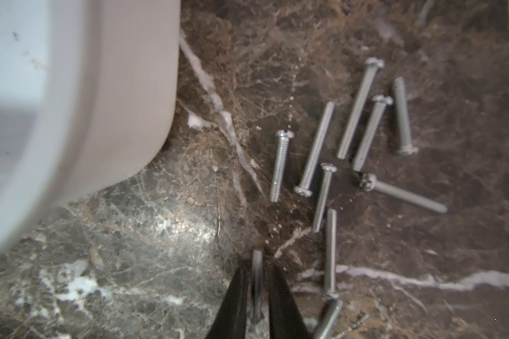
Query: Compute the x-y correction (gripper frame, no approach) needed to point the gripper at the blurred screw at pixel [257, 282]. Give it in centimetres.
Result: 0.1 centimeters right, then 0.9 centimeters down
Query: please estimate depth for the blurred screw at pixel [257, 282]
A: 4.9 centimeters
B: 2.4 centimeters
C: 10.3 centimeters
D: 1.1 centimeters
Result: C: 10.3 centimeters
